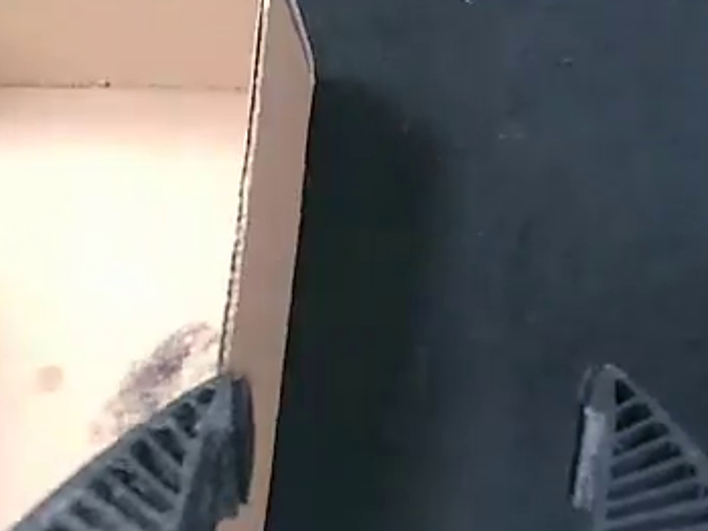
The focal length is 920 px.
The camera sees the spot at pixel <556, 315> at a depth of 0.19 m.
The z-distance from the camera to the spot at pixel <554, 452> is 0.18 m.
Looking through the camera, the spot at pixel <327, 505> is about 0.19 m away.
The z-distance from the camera to the spot at pixel <546, 78> is 0.21 m.
The spot at pixel <508, 282> sits deeper in the scene than the spot at pixel <258, 347>, by 0.03 m.
The camera sees the spot at pixel <155, 1> at a depth of 0.19 m.
